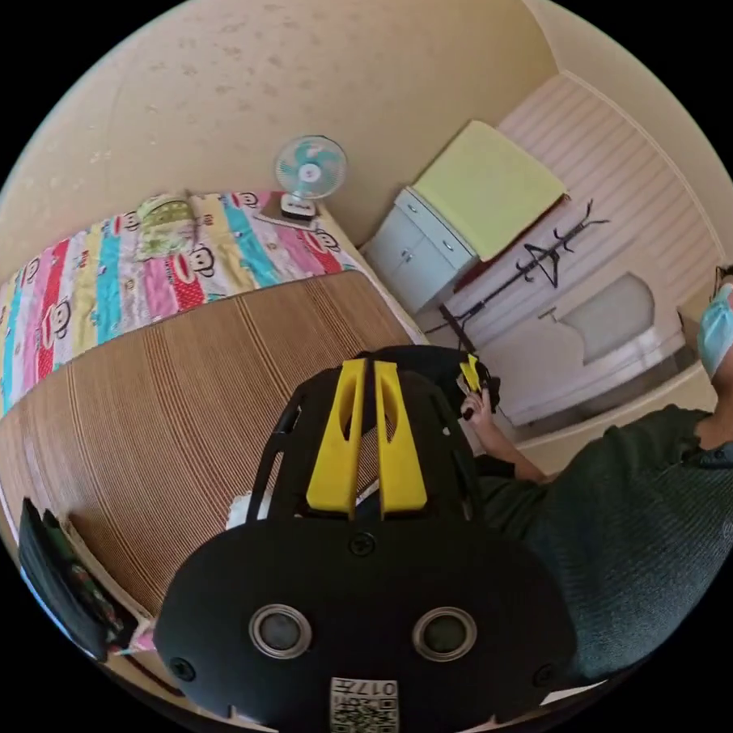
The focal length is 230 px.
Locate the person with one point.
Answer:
[628, 521]

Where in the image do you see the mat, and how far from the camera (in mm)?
(184, 391), 605 mm

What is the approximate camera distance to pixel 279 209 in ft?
4.059

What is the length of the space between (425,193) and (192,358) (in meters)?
2.342

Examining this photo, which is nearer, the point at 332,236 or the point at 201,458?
the point at 201,458

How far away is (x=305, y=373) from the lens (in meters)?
0.832

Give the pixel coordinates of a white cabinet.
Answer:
(414, 246)

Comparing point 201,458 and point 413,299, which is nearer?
point 201,458

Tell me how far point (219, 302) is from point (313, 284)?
444 millimetres

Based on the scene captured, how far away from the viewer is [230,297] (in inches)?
32.60

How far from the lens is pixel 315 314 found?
972 mm

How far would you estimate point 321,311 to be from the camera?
3.260 ft

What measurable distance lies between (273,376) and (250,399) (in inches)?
4.58

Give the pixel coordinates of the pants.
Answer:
(422,358)

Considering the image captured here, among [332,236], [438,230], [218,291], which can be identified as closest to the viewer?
[218,291]

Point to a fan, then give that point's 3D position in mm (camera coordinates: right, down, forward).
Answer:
(309, 168), at (-340, -1135, 991)

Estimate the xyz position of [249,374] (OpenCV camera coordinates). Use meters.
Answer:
(-0.410, 0.027, 0.739)

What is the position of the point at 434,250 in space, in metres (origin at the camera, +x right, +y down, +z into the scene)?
(0.637, -1.108, 1.947)

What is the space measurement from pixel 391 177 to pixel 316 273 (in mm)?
1492

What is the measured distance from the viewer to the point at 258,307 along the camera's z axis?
2.845 feet

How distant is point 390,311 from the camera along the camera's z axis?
1.178 m

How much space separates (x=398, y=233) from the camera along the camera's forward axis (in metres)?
2.122

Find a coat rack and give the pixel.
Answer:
(540, 258)
